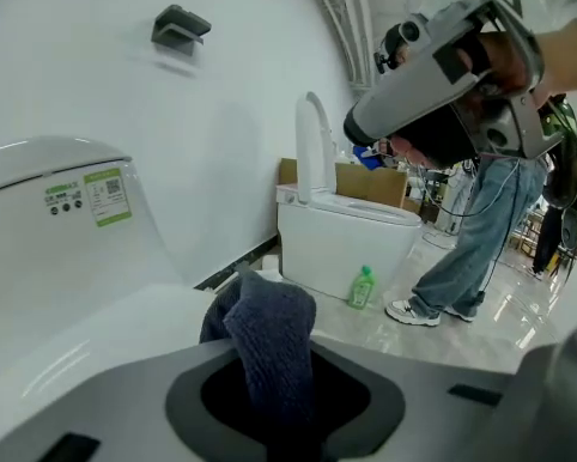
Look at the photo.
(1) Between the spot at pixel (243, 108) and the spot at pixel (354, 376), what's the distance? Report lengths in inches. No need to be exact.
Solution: approximately 40 in
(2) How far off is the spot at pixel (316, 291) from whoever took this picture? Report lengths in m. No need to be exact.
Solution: approximately 0.90 m
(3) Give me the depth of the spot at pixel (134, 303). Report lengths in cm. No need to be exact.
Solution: approximately 14 cm
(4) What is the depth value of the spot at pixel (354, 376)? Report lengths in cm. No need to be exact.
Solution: approximately 6 cm
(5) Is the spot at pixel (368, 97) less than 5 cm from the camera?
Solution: no
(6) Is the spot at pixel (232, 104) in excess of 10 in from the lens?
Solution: yes
